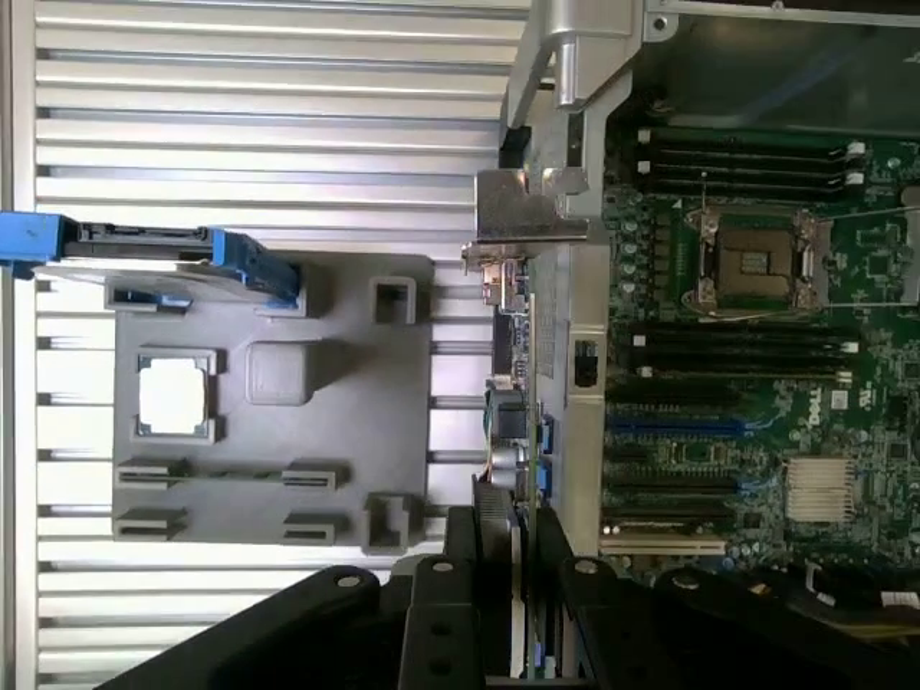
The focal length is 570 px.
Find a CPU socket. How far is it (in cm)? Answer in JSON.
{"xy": [762, 255], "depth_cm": 38.9}
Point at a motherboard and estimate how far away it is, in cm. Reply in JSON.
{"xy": [762, 442], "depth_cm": 39.4}
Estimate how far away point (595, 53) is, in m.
0.24
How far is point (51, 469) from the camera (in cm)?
39.6
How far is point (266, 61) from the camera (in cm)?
39.5
